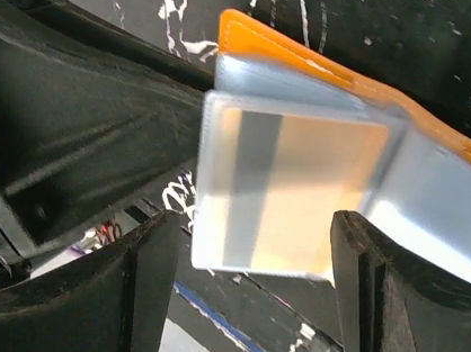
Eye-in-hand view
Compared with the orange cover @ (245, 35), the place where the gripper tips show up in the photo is lower.
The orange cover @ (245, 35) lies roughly 2.5 inches from the fingertips.
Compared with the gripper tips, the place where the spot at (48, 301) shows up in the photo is lower.
